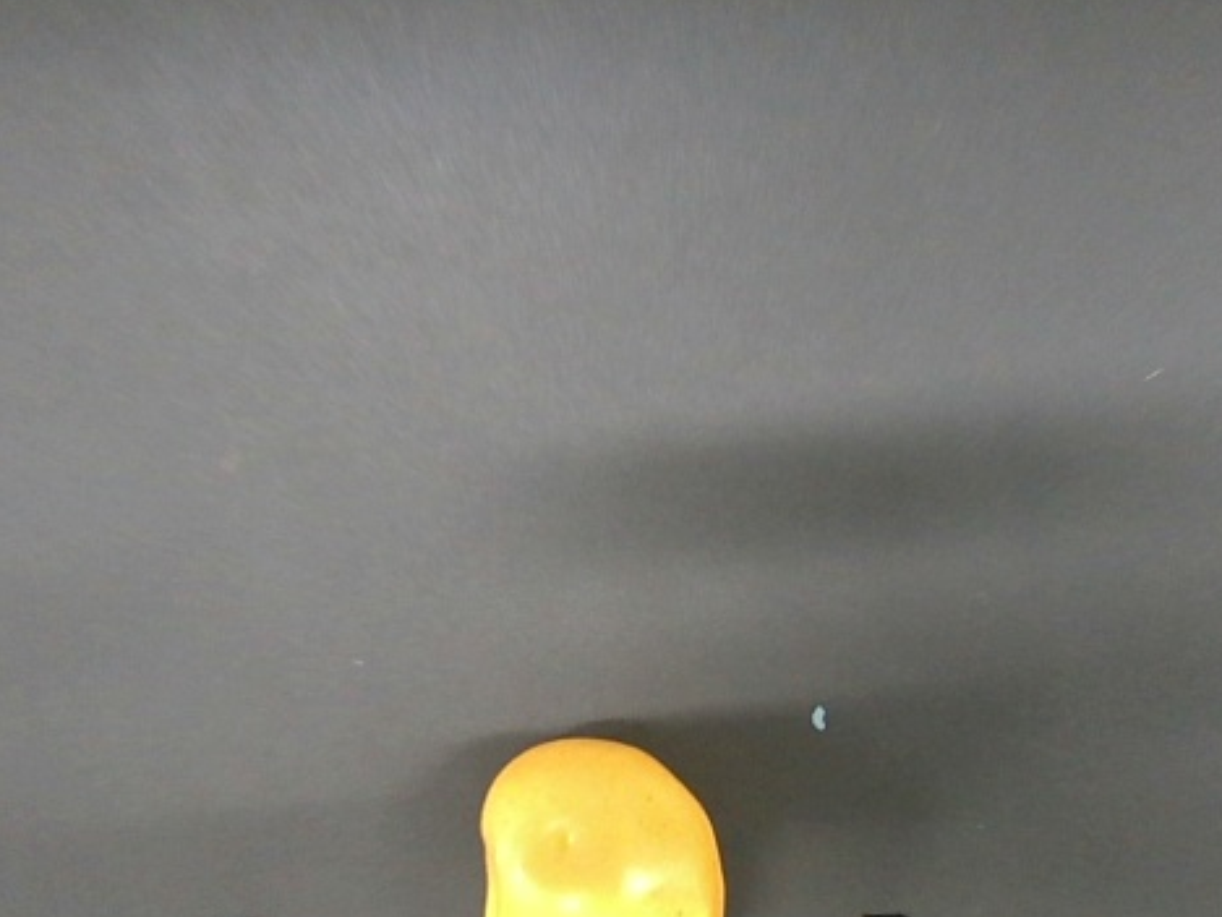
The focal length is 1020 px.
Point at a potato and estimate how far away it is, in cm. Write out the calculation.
Location: (599, 910)
Opposite edges: (484, 915), (724, 915)
Apparent span = 724 - 484 = 240 px
Real span ~ 5.9 cm
Depth = focal length * real span / apparent span = 1020 * 5.9 / 240 = 25.1 cm
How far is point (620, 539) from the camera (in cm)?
26.5
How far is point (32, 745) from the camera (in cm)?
28.2
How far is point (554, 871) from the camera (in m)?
0.238
